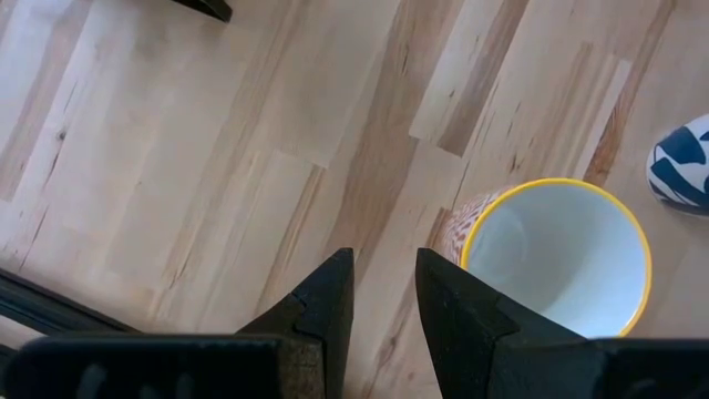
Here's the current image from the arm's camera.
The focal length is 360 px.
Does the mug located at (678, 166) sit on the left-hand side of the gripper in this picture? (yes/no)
no
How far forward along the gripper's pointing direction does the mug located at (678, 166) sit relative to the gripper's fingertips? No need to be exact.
around 127 mm
